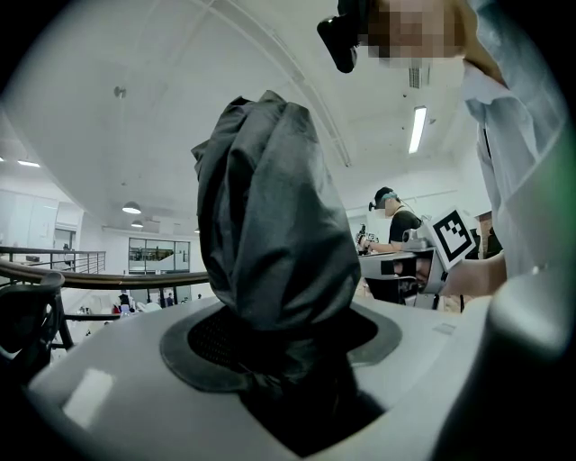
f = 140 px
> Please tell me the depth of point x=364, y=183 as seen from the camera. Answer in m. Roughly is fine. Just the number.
3.4
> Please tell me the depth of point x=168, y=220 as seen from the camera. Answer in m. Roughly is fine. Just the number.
4.7
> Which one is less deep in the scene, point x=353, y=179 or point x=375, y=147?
point x=375, y=147
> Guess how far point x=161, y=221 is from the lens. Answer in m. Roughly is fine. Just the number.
4.4
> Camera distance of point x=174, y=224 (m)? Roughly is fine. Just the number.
4.9
